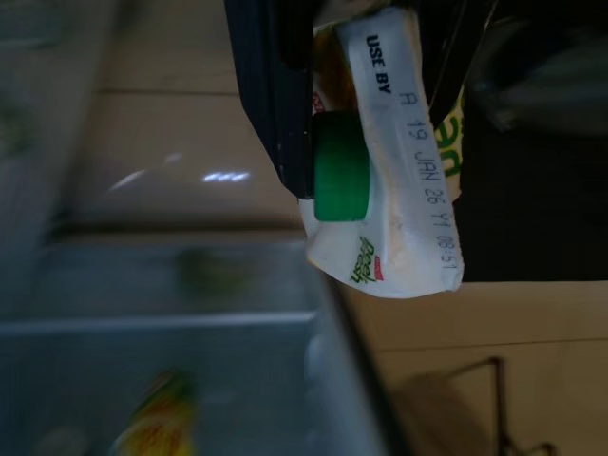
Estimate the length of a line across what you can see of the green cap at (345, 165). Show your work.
Real size ≈ 1.1 cm
Endpoints: (314, 166), (369, 165)
Size in pixels = sqrt((369 - 314)^2 + (166 - 165)^2) = 55 px
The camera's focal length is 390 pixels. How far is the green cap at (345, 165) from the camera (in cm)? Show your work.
Distance = focal length * real size / size in pixels = 390 * 1.1 / 55 = 7.8 cm
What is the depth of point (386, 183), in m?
0.074
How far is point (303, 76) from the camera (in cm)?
6.4
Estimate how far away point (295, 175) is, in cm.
8.0
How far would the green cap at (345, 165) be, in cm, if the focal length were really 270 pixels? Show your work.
Distance = focal length * real size / size in pixels = 270 * 1.1 / 55 = 5.4 cm
